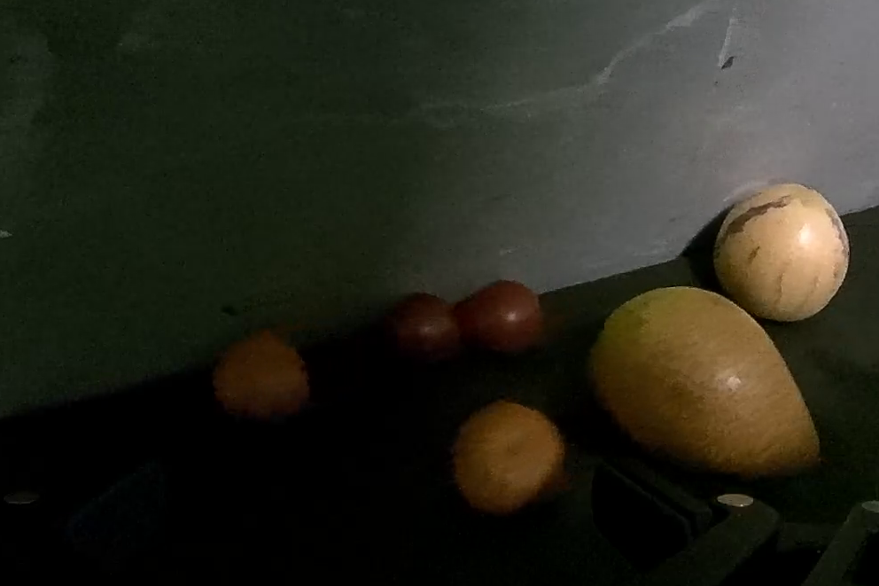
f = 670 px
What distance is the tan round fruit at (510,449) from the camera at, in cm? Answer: 15.8 cm.
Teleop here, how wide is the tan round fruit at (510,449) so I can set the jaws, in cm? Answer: 2.8 cm.
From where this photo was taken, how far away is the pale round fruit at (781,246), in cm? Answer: 18.2 cm.
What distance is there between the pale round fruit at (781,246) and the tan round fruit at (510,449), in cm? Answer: 11.2 cm.
